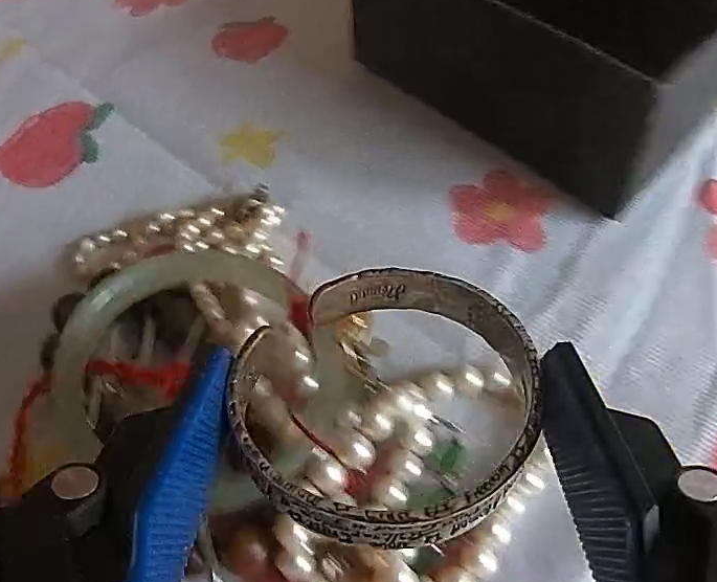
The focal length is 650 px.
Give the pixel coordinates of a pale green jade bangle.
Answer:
(172,293)

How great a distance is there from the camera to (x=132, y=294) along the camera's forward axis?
167mm

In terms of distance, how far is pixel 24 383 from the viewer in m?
0.174

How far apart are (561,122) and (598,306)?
5.7 cm

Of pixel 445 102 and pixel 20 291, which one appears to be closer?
pixel 20 291

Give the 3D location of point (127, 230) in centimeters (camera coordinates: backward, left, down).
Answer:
(-20.7, 7.8, -1.9)

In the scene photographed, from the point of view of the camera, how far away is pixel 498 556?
0.473 ft

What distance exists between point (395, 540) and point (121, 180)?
0.168 meters

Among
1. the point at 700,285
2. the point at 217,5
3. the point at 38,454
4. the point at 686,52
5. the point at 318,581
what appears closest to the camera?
the point at 318,581

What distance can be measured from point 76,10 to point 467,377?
0.278m

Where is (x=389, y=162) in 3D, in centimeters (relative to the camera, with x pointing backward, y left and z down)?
(-22.0, -1.1, -4.4)

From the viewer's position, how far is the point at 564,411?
0.104 m

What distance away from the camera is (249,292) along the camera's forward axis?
0.565 ft

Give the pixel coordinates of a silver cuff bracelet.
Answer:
(393, 404)

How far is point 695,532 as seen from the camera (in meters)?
0.071

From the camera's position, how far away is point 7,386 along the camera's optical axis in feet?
0.571

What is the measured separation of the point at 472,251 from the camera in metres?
0.197

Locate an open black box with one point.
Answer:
[558, 23]

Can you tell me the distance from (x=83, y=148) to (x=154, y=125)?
0.030 m

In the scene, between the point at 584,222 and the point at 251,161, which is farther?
the point at 251,161
